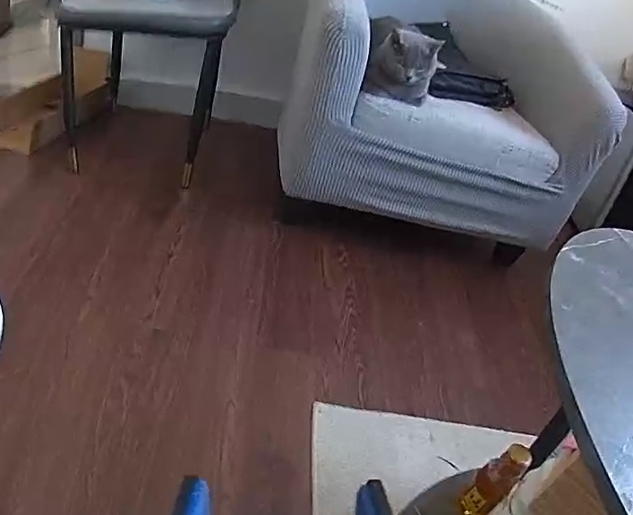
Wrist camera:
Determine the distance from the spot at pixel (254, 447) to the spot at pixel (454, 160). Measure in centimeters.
70.1
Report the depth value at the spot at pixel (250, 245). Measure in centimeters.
118.8
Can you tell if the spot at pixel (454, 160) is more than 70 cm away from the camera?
Yes.
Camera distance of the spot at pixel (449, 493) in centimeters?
63.1
